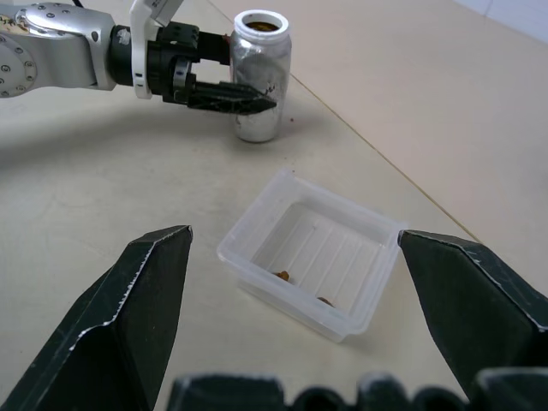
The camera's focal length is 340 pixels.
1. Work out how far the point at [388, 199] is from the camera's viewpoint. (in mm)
297
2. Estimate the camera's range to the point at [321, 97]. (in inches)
15.4
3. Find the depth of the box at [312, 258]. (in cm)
25.3
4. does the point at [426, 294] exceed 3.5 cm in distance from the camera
Yes
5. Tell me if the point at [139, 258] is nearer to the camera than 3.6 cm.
No
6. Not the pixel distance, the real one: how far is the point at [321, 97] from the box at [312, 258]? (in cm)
21.5
